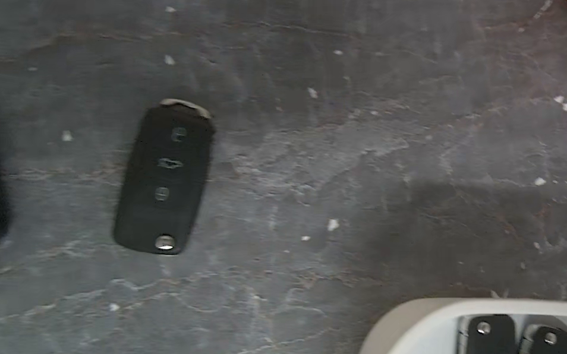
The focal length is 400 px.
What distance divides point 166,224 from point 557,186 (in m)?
0.23

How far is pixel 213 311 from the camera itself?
0.21 metres

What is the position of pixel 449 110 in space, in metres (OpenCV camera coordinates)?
(0.100, -0.038, 0.227)

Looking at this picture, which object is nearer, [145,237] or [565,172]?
[145,237]

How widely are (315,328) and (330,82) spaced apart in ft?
0.42

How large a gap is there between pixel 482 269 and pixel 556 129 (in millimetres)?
100

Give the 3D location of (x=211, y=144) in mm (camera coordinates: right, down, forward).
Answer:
(-32, -14, 210)

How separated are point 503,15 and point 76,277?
10.72 inches

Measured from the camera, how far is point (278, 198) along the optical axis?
0.722ft

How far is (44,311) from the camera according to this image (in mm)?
214

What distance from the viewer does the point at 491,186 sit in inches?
8.81

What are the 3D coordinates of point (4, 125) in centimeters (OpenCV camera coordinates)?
(-12.2, -2.1, 22.1)

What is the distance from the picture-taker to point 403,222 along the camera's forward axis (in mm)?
220

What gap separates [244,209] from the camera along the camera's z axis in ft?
0.72

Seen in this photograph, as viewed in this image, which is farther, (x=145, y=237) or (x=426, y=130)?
(x=426, y=130)

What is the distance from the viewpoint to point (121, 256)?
217 mm

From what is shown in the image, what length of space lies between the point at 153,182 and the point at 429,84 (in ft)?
0.51

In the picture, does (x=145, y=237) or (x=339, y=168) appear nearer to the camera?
(x=145, y=237)

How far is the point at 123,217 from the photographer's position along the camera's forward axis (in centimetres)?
20.3

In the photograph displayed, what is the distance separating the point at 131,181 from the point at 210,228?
41mm

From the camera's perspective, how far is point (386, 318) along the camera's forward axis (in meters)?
0.21
